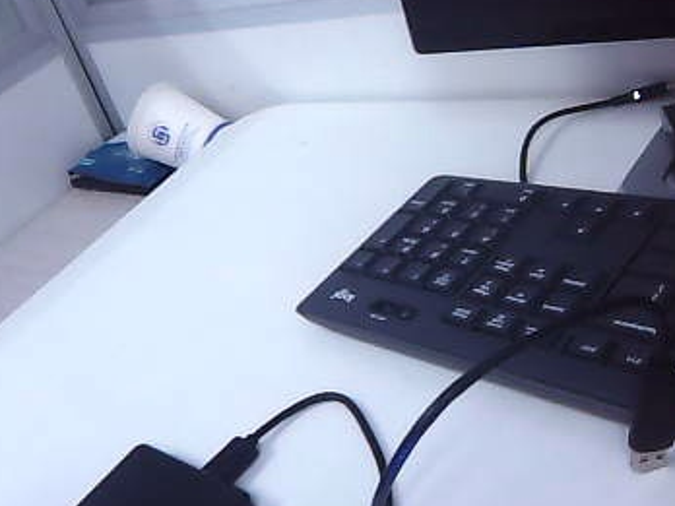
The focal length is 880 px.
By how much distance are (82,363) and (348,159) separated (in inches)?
9.63

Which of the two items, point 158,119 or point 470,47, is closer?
point 470,47

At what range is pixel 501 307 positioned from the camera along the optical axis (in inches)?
16.98

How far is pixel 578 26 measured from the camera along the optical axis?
0.496 m

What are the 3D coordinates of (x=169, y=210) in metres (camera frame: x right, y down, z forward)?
(-0.129, -0.033, 0.669)

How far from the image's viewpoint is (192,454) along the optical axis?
1.423 ft

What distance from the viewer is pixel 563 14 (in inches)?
19.53

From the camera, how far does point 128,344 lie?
531mm

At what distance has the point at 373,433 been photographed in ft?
1.350

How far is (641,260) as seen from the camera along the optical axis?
0.426 m

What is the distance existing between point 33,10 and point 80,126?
0.127m

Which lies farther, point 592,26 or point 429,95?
point 429,95

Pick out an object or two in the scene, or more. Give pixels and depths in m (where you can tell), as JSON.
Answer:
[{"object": "white cup", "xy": [169, 132], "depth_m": 0.786}, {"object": "keyboard", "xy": [623, 287], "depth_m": 0.413}, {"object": "thin black data cable", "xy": [392, 462]}]

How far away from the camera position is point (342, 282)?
0.489 metres

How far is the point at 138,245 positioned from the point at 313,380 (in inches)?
9.25

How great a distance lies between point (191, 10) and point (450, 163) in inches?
12.36

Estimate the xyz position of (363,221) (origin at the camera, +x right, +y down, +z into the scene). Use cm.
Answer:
(1.7, -2.0, 57.1)

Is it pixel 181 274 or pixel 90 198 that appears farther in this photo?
pixel 90 198
